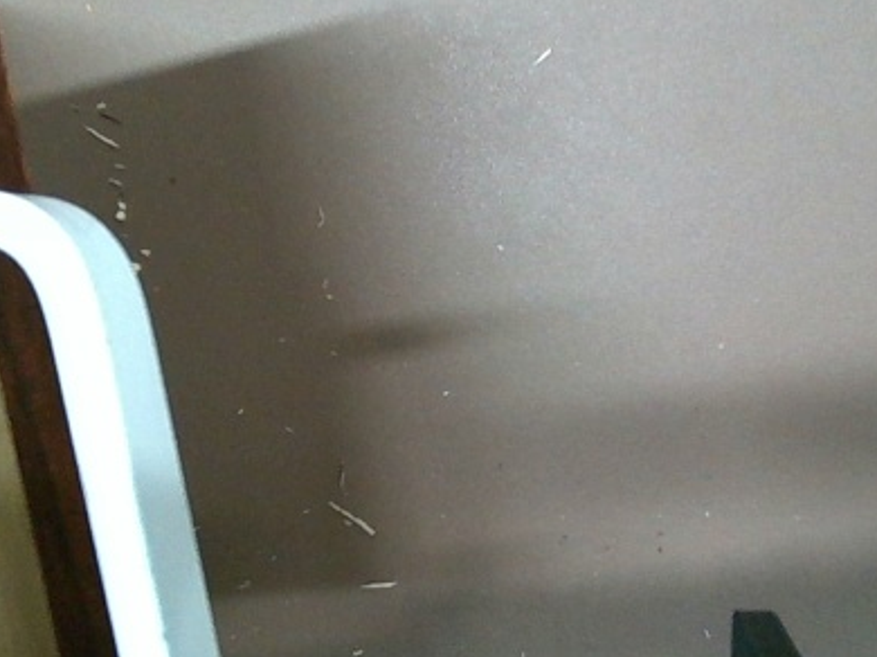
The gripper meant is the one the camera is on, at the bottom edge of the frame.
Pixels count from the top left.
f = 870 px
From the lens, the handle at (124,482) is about 4.4in away.
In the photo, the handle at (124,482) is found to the left of the gripper.
